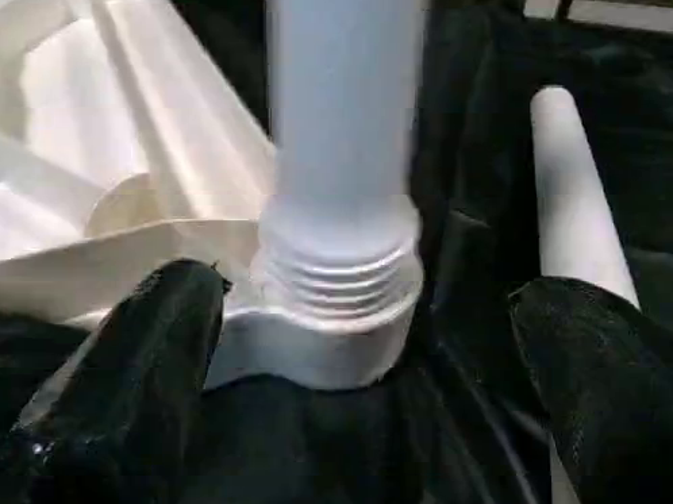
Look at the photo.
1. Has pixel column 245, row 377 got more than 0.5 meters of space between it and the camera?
No
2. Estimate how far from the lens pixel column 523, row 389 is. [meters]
0.221 meters
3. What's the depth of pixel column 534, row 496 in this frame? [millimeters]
187 millimeters
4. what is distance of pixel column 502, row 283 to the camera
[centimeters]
26.9 centimeters
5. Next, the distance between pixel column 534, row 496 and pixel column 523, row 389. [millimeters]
45 millimeters
